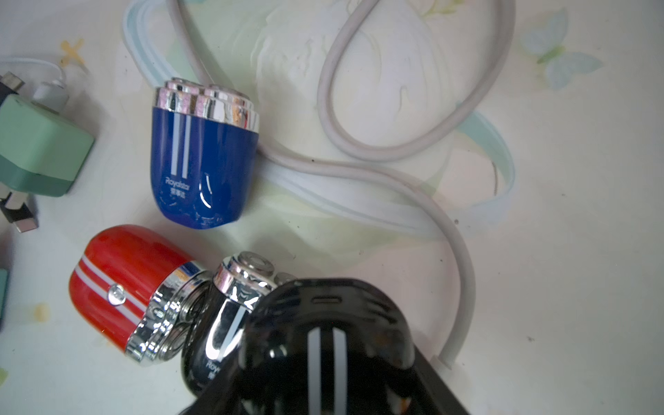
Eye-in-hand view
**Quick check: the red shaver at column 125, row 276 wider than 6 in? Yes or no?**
no

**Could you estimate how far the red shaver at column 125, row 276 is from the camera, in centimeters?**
12.1 cm or so.

